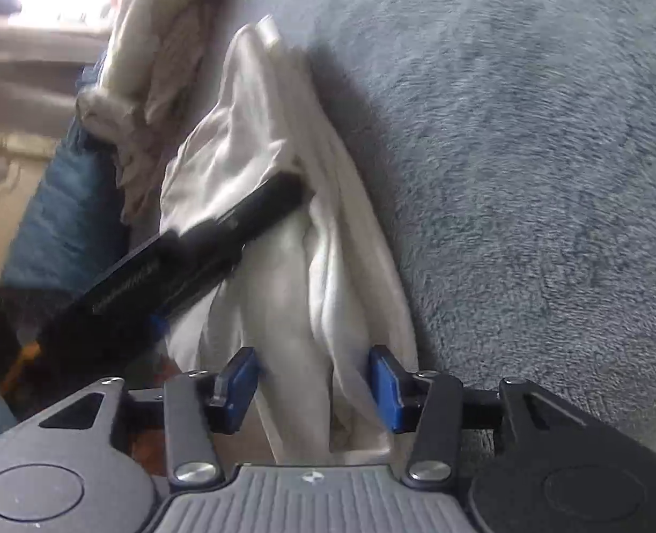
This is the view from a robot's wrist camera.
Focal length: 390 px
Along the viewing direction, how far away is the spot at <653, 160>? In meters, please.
The depth is 0.085 m.
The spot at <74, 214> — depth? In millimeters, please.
It's 704 mm away.
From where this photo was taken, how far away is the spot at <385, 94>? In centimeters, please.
18.2 cm, roughly.
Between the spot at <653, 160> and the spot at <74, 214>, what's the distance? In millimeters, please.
Looks like 874 mm.
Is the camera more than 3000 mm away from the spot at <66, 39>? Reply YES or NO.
NO
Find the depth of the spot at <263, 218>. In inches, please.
Depth: 6.3 in.
